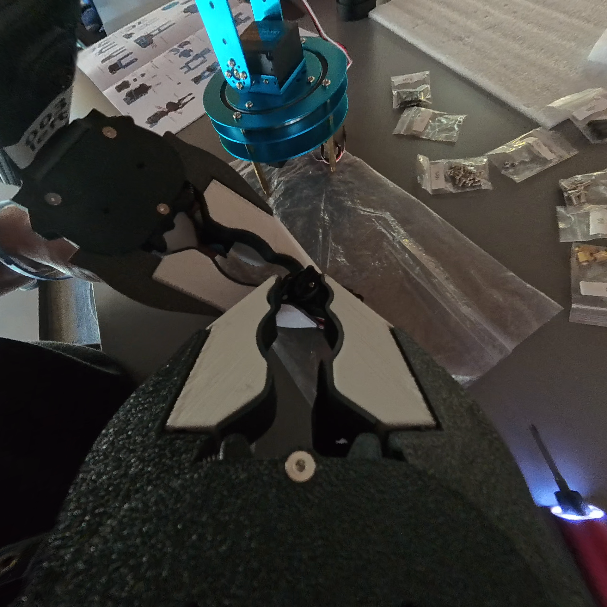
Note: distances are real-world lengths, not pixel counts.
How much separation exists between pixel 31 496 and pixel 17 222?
6.11 inches

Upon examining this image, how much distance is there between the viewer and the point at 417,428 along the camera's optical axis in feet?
0.205

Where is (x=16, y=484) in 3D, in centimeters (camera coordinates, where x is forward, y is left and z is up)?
(12.5, 14.1, -8.9)

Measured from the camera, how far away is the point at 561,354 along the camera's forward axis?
0.526 feet

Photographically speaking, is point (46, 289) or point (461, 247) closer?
point (461, 247)

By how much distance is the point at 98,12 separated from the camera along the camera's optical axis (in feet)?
6.336

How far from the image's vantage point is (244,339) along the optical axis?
0.294 ft

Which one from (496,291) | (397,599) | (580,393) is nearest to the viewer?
(397,599)

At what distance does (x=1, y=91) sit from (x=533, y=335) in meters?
0.262

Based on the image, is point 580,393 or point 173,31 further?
point 173,31

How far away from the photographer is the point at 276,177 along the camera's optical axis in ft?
0.875

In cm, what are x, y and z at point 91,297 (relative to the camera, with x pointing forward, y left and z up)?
(165.0, 137.4, 3.8)

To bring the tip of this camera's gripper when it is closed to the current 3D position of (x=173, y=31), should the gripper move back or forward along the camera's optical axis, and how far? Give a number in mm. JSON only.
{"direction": "forward", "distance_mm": 288}

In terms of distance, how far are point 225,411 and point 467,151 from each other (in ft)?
0.971

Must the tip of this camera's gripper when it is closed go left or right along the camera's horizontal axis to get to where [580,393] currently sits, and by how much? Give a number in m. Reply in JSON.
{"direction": "right", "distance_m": 0.165}

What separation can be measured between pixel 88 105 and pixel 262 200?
47.6 centimetres

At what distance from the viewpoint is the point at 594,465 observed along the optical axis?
0.138 meters

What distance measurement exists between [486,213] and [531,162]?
2.58 inches

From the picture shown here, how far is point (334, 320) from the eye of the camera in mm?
100

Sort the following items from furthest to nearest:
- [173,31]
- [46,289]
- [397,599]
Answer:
1. [46,289]
2. [173,31]
3. [397,599]

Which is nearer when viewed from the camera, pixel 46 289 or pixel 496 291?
pixel 496 291

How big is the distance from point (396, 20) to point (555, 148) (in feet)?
0.919

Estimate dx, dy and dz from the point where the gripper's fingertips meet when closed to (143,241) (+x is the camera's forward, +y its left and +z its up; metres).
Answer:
(-0.022, 0.081, 0.017)

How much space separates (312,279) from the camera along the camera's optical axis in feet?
0.510

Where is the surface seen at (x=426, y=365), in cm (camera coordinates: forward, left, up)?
(7.9, -3.8, -1.9)

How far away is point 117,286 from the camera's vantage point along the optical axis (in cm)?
12.6

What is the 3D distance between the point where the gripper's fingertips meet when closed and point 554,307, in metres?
0.171
